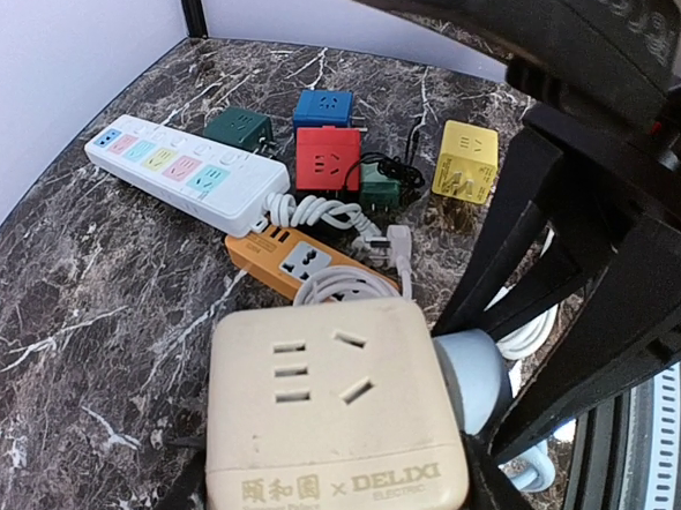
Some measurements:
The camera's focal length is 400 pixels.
Q: Between the surface at (134, 454) and the surface at (570, 90), how far is it, in mm? A rough figure will do. Format: JSON
A: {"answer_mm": 351}
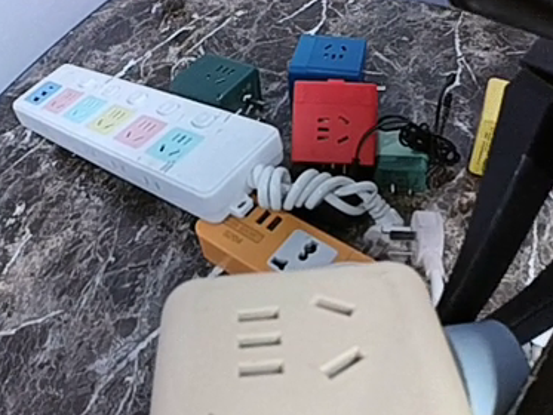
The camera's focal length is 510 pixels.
Q: Between the surface at (100, 316) and the surface at (153, 303), how far is it, in mm? A rough figure will do. Format: JSON
A: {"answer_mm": 41}
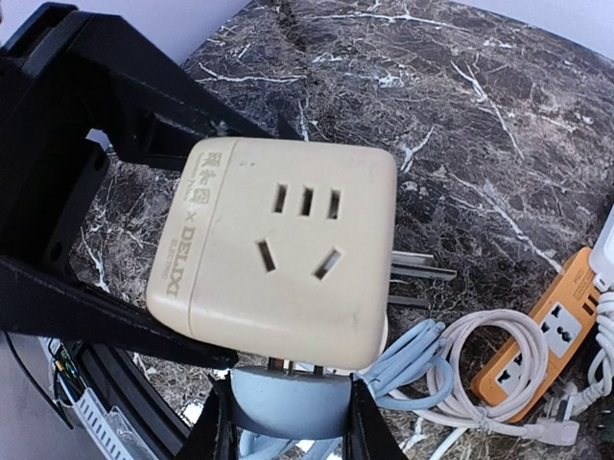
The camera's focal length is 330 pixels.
Q: Between the surface at (192, 273) and the surface at (575, 172), how far is it, in mm? A rough figure will do. Format: JSON
A: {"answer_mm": 377}
